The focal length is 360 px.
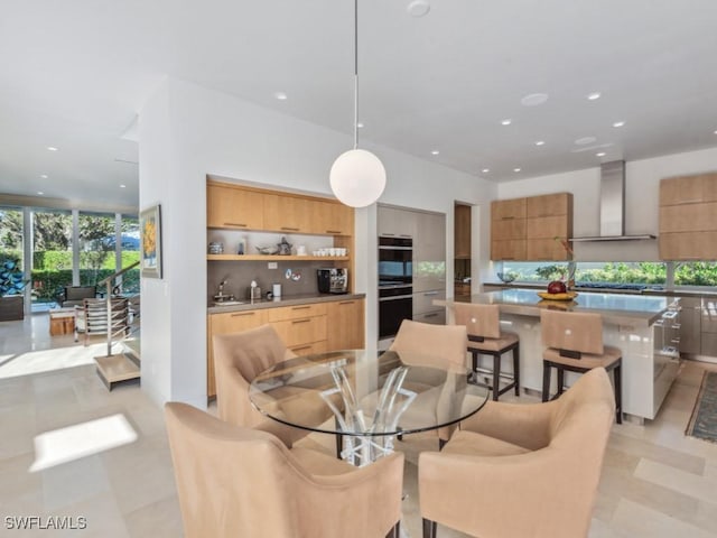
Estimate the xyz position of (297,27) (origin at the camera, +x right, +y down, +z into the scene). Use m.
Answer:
(-0.41, -1.62, 2.42)

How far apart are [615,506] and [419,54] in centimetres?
315

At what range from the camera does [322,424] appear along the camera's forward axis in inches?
67.0

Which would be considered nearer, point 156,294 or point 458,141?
point 156,294

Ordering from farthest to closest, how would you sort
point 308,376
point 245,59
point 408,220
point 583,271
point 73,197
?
1. point 73,197
2. point 583,271
3. point 408,220
4. point 245,59
5. point 308,376

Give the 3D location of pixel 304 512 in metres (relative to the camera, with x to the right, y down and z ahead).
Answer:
(-0.15, 0.69, 1.02)

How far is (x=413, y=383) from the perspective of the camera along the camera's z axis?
2137 millimetres

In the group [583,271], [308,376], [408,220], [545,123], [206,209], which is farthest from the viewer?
[583,271]

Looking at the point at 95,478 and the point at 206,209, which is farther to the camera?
the point at 206,209

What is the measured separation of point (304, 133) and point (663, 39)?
3146 mm

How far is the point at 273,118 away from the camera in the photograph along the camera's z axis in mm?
3779

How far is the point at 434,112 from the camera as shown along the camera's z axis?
12.5ft

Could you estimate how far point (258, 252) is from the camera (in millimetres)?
4199

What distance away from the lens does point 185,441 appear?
1044mm

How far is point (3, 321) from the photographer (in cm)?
776

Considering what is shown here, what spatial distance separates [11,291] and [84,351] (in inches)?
181

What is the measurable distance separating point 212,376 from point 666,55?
4556 millimetres

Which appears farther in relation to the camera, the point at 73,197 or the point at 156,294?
the point at 73,197

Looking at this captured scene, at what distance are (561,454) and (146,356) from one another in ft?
12.5

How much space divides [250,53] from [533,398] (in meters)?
3.92

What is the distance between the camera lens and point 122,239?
9.79m

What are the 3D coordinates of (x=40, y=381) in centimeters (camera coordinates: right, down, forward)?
(-355, 126, 404)

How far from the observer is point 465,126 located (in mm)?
4199
